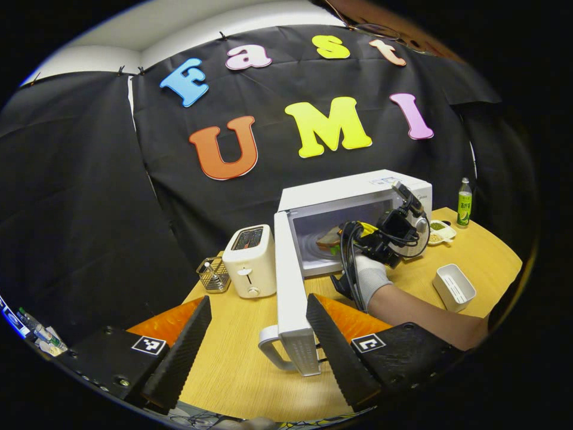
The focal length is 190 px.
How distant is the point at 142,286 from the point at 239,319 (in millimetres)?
541

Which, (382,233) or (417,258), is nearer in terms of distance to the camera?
(382,233)

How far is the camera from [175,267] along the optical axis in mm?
785

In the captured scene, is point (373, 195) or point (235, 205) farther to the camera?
point (235, 205)

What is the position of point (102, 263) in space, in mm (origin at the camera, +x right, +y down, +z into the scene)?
(-696, 211, 450)

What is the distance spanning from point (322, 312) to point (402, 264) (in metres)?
0.505

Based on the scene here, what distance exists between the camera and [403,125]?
72.1cm

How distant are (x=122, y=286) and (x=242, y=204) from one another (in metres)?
0.683

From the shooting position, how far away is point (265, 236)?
1.716 ft

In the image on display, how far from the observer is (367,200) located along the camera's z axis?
0.438 meters

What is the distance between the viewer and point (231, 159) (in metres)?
0.775

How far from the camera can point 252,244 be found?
0.491 metres

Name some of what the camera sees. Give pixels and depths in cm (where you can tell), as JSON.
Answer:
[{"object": "door handle", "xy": [270, 352], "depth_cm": 17.7}, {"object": "microwave oven", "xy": [335, 193], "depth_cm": 49.3}, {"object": "worktop", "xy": [240, 364]}]

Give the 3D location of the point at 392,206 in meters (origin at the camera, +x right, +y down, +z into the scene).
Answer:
(0.277, -0.024, 0.442)

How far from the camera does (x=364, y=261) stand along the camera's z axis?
1.066ft

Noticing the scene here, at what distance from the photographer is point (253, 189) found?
2.672ft

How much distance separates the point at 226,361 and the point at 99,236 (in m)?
0.671

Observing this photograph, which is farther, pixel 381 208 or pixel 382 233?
pixel 381 208
